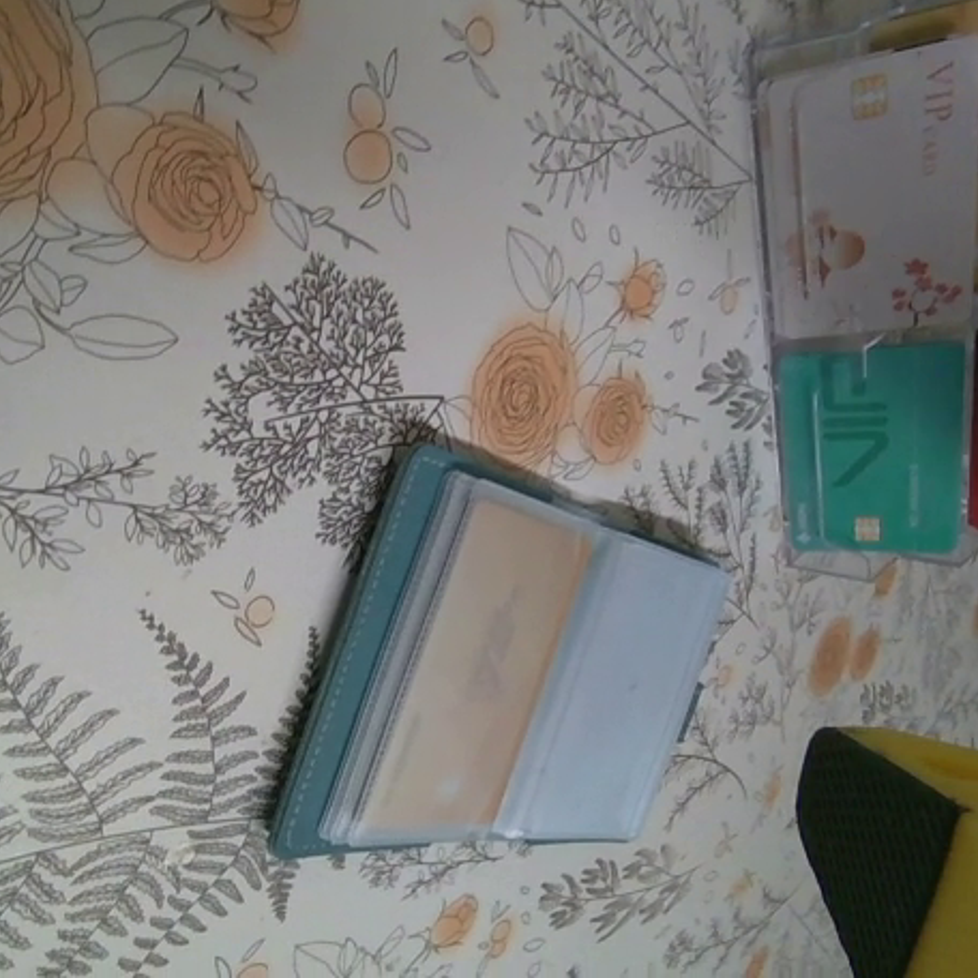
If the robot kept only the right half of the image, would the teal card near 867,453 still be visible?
Yes
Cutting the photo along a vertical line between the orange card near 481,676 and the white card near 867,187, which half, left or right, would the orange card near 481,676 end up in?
Left
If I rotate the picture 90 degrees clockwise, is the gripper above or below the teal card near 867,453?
Above
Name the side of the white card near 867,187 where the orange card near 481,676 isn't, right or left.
Right
